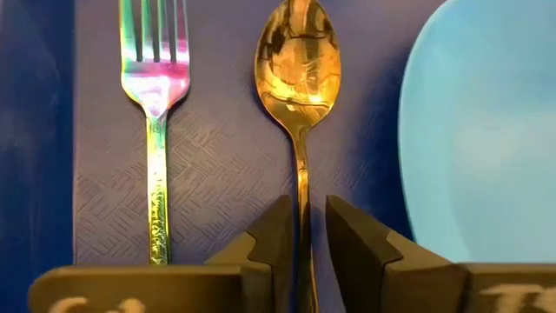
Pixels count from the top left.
Operator: Asked to hand over the left-hand one of the two as seen in the picture, which would you give, the spoon at (298, 60) or the fork at (156, 130)?
Robot: the fork
Operator: Which direction, left or right as seen by the camera, moves the fork at (156, 130) horizontally farther from the spoon at (298, 60)?
Robot: left
